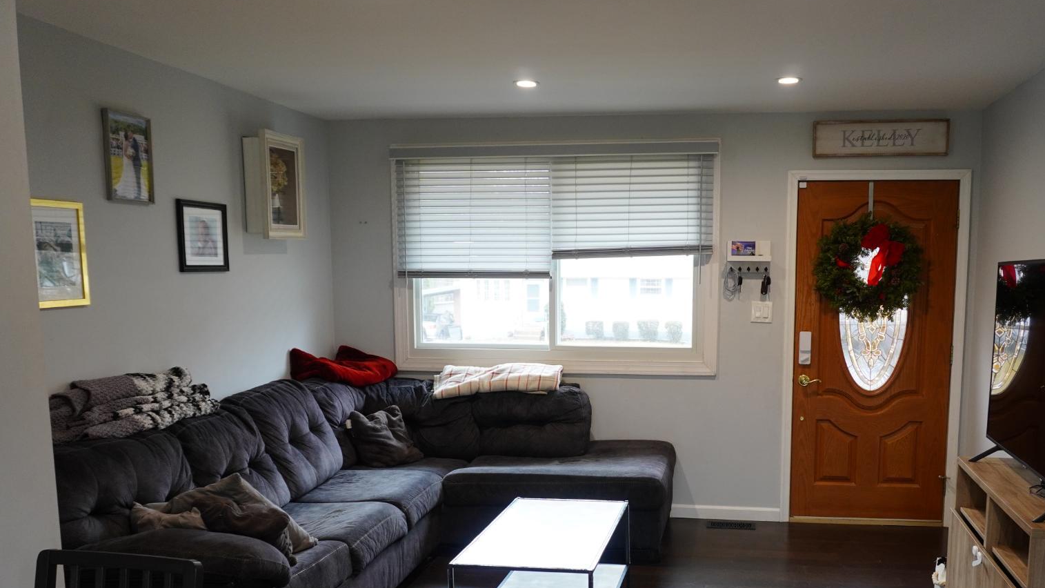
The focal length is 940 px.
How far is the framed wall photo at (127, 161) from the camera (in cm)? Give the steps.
Endpoints: (125, 111), (131, 203)
True span ≈ 39.3 cm
Span in the image = √((131 − 125)² + (203 − 111)²) = 92 px
Depth = focal length × true span ÷ span in the image = 940 × 39.3 ÷ 92 = 401.5 cm
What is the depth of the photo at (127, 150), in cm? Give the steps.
Endpoints: (125, 111), (132, 203)
True span ≈ 39.4 cm
Span in the image = √((132 − 125)² + (203 − 111)²) = 92 px
Depth = focal length × true span ÷ span in the image = 940 × 39.4 ÷ 92 = 402.6 cm
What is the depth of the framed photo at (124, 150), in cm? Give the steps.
Endpoints: (124, 111), (131, 203)
True span ≈ 39.6 cm
Span in the image = √((131 − 124)² + (203 − 111)²) = 92 px
Depth = focal length × true span ÷ span in the image = 940 × 39.6 ÷ 92 = 404.6 cm
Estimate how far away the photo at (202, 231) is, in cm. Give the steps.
Endpoints: (202, 201), (202, 272)
True span ≈ 34.4 cm
Span in the image = 272 − 201 = 71 px
Depth = focal length × true span ÷ span in the image = 940 × 34.4 ÷ 71 = 455.4 cm
